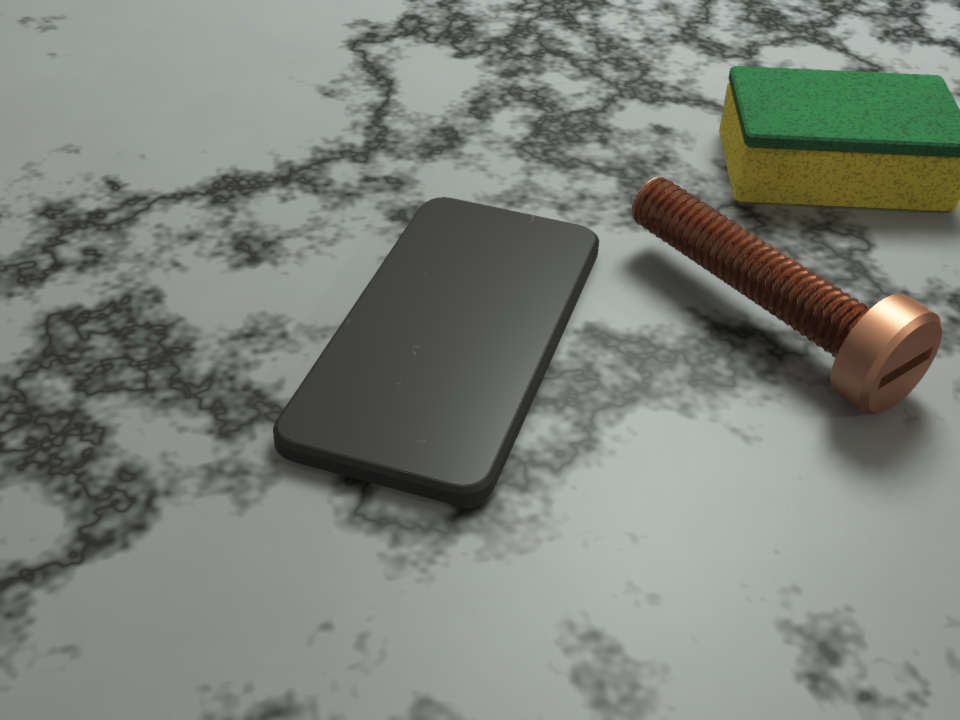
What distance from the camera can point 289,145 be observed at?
0.51 metres

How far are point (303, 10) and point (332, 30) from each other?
0.088 feet

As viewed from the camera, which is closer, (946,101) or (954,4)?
(946,101)

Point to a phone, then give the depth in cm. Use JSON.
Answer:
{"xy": [441, 352], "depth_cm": 40.0}

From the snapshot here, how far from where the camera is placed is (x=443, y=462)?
1.186 ft

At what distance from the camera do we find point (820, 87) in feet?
1.63

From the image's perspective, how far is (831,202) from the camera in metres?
0.48

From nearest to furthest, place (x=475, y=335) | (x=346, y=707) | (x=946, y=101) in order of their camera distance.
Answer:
1. (x=346, y=707)
2. (x=475, y=335)
3. (x=946, y=101)

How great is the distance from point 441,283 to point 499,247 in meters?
0.03

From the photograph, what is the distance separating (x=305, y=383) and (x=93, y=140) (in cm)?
18.9

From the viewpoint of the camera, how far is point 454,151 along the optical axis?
1.676 ft

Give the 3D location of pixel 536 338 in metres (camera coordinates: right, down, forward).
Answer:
(0.019, -0.007, 0.407)

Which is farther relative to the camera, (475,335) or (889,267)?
(889,267)

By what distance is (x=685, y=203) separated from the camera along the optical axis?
43.6cm

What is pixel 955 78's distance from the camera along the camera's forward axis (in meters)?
0.57

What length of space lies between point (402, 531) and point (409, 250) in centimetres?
12.7

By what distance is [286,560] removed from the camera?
1.122 feet

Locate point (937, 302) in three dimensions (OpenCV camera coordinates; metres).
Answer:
(0.165, -0.021, 0.442)
